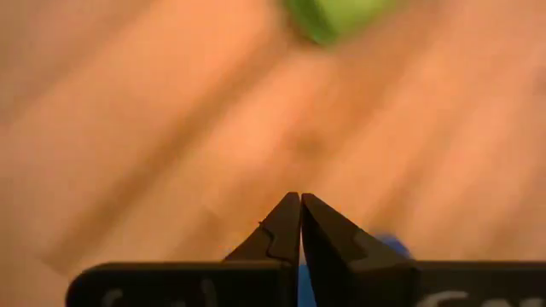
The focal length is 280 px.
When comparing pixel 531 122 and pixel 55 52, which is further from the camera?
pixel 531 122

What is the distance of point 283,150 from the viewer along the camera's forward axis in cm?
16.5

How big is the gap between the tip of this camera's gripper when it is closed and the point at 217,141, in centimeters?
6.7

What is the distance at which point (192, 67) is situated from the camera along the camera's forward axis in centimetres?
14.9

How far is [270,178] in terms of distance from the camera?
16.3 centimetres

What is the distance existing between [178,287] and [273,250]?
29mm

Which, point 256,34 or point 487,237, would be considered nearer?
point 256,34

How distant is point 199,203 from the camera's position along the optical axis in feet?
0.50

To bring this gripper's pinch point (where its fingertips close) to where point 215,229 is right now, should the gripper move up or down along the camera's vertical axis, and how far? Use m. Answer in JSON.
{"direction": "down", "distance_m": 0.022}

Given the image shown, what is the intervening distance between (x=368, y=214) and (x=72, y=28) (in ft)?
0.65

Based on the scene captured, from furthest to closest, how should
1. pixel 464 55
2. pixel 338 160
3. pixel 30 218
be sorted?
1. pixel 464 55
2. pixel 338 160
3. pixel 30 218

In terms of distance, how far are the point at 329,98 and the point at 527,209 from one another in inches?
7.93

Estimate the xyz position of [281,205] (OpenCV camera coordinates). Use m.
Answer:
(0.002, 0.016, 0.090)

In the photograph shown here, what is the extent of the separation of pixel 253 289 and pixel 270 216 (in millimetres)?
47

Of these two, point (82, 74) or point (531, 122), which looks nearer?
point (82, 74)

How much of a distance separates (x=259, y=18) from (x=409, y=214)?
0.16 m

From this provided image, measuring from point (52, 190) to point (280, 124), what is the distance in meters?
0.12

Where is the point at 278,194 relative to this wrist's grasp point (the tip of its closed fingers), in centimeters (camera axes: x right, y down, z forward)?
(-0.8, 0.3, 5.5)

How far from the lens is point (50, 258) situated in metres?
0.13

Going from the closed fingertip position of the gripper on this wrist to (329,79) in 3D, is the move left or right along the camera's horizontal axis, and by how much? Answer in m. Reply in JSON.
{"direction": "right", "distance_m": 0.024}

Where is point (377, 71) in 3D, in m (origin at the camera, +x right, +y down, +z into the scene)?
(0.068, -0.057, 0.183)

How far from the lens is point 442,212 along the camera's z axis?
0.20 meters

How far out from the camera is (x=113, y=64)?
0.14m

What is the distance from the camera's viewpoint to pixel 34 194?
13.0 cm

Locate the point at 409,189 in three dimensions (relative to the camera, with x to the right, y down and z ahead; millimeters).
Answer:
(94, 23, 192)

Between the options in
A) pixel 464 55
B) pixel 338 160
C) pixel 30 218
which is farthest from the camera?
pixel 464 55

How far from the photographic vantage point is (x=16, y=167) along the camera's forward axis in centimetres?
12.8
